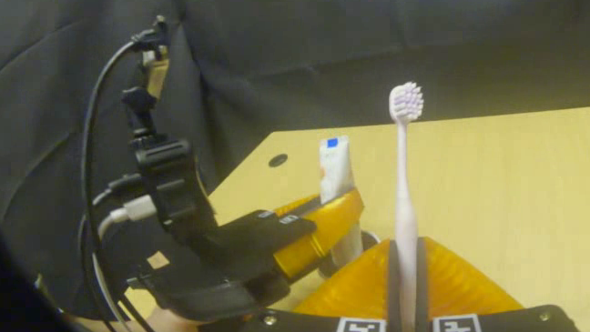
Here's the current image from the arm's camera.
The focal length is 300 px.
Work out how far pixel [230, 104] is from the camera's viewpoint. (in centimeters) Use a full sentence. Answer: Pixel [230, 104] has a depth from the camera of 109.6 cm.
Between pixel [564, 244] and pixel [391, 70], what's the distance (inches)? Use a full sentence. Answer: The segment joining pixel [564, 244] and pixel [391, 70] has a length of 21.4 in.
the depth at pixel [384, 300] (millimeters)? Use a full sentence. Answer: From the viewpoint of this photo, pixel [384, 300] is 92 mm away.
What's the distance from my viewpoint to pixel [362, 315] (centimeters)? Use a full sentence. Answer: Pixel [362, 315] has a depth from the camera of 8.5 cm.
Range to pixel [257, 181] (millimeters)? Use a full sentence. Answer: From where the picture was taken, pixel [257, 181] is about 718 mm away.
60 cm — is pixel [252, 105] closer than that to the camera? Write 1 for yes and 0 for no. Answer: 0
